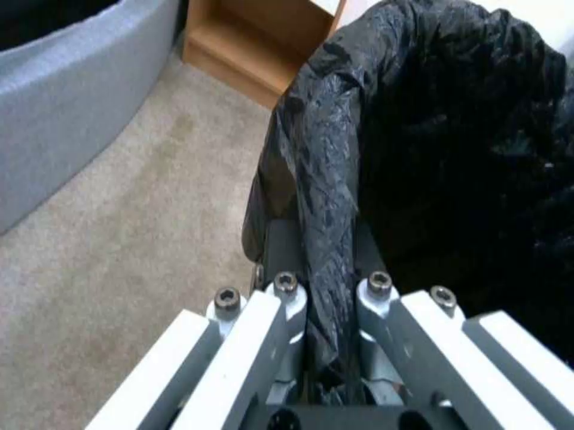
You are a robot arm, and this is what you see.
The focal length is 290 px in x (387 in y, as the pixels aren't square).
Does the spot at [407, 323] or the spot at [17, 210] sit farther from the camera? the spot at [17, 210]
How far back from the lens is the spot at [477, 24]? 15.3 cm
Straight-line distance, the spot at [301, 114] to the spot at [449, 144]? 12.7 cm
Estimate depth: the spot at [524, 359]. 6.6 cm
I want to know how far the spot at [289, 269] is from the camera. 9.7 cm
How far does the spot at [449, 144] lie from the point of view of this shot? 19.4 cm
